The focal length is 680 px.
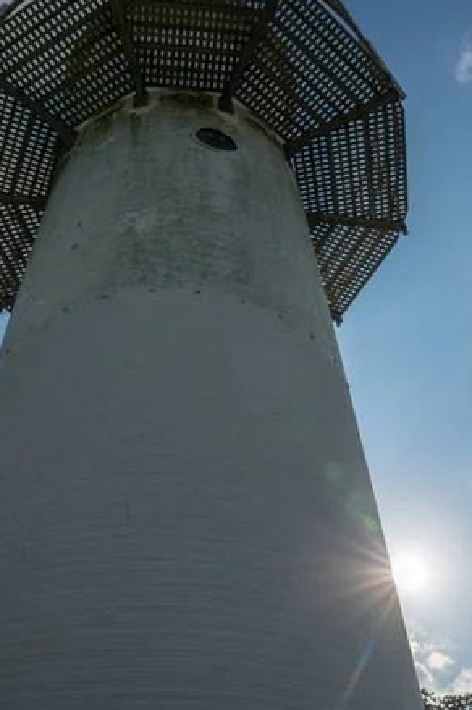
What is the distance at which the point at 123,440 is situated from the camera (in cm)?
500

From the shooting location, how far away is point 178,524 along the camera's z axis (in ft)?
15.0

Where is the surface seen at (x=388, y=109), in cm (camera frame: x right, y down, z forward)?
(220, -354, 962)

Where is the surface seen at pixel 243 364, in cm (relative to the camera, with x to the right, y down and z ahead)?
(6, 8, 573)

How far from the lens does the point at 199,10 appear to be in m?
8.20

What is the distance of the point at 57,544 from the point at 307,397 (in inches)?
96.2

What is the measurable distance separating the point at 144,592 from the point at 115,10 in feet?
22.4

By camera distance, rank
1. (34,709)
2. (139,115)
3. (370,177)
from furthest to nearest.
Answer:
(370,177) → (139,115) → (34,709)

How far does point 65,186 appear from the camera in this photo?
8465mm

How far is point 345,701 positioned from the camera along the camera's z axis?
4.24m

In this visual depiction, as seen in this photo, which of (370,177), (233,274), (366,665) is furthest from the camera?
(370,177)

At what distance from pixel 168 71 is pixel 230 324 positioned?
4.67 metres

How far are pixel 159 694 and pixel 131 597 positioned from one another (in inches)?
22.5

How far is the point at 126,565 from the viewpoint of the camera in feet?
14.2

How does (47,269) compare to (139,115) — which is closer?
(47,269)

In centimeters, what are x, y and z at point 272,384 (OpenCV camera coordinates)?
(30, 24, 573)

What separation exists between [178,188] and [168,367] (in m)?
2.63

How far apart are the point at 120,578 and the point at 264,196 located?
497cm

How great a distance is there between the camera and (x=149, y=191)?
286 inches

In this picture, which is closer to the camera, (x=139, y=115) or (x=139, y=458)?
(x=139, y=458)

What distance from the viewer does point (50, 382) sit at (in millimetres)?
5689

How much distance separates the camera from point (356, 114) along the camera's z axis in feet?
31.4

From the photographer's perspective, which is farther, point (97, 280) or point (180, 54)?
point (180, 54)
